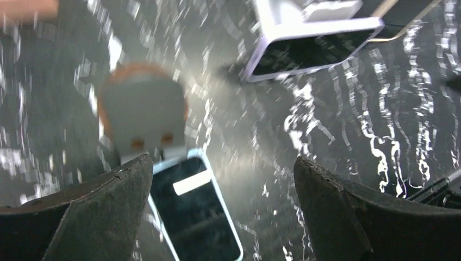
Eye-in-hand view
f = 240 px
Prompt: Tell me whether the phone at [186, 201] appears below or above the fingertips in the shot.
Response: below

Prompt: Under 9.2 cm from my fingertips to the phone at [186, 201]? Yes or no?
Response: no

